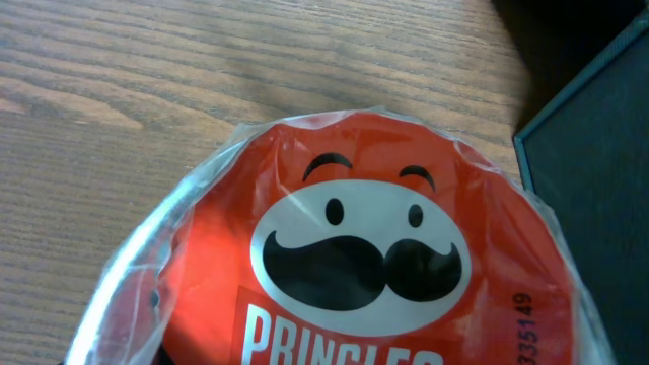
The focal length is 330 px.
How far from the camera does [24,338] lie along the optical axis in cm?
12.4

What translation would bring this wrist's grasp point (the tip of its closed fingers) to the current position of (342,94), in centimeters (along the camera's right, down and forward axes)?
(0.9, -8.3, 8.8)

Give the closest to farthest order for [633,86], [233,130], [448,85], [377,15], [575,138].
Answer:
[633,86]
[575,138]
[233,130]
[448,85]
[377,15]

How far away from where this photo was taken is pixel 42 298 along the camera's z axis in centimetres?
13.0

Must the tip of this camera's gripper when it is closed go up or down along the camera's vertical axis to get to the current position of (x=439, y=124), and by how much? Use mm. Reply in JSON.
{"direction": "up", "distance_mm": 66}

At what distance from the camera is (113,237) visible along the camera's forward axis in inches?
5.59

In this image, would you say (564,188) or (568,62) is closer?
(564,188)

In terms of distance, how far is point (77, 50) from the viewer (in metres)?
0.183

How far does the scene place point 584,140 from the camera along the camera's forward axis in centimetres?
13.4

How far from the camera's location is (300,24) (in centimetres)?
20.3

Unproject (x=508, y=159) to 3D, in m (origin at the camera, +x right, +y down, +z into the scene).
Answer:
(0.096, -0.012, 0.173)

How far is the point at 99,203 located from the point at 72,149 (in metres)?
0.034

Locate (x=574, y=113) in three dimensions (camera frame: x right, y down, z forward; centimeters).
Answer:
(10.7, -3.0, 14.1)

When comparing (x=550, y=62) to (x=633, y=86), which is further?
(x=550, y=62)

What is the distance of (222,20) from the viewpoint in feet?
0.656

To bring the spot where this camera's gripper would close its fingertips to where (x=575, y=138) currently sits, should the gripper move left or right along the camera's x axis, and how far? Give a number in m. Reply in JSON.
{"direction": "right", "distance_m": 0.107}

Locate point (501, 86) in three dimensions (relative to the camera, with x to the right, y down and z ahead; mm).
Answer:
(104, -57, 194)

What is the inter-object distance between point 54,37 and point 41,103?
47mm

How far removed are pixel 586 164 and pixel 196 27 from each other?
21.2 cm

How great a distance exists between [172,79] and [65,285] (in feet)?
0.364

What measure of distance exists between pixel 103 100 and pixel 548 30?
275 millimetres

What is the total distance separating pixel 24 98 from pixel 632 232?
0.272m

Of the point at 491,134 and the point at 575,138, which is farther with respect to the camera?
the point at 491,134

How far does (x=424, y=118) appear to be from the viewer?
18.1 cm

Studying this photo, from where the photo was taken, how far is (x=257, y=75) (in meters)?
0.185

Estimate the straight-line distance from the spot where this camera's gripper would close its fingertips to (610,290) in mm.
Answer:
105

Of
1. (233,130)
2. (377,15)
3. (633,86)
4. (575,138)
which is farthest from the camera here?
(377,15)
